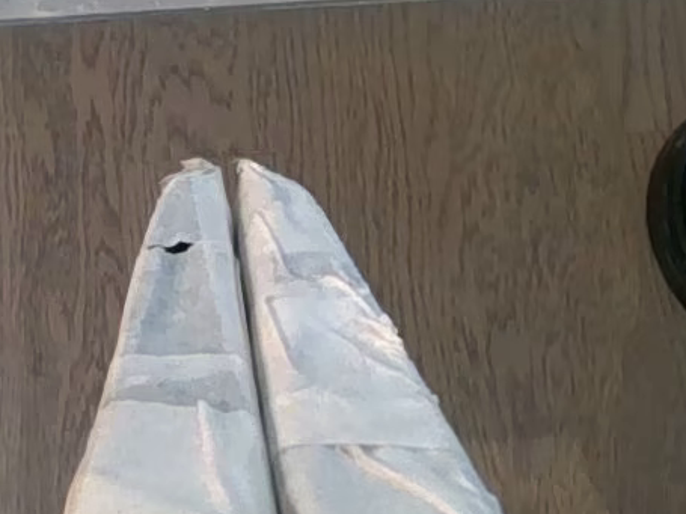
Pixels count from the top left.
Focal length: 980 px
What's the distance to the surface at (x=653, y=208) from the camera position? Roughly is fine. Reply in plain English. By my estimate, the surface at (x=653, y=208) is 32 in from the camera.
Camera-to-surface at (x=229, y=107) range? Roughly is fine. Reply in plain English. The estimated depth of the surface at (x=229, y=107) from the camera is 31 in.
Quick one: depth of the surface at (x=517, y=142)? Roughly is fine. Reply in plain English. Seen from the camera, the surface at (x=517, y=142) lies at a depth of 33 in.
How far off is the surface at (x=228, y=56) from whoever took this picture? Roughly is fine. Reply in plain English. Relative to the camera, the surface at (x=228, y=56) sits at a depth of 32 in.
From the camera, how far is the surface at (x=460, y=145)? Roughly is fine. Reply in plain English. The distance between the lens and the surface at (x=460, y=145) is 32 in.
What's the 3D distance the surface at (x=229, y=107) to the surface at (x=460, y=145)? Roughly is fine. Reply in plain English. In the real scene, the surface at (x=229, y=107) and the surface at (x=460, y=145) are separated by 7 in, point to point.
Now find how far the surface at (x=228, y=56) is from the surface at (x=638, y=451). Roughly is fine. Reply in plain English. Taking depth into account, the surface at (x=638, y=451) and the surface at (x=228, y=56) are 17 in apart.
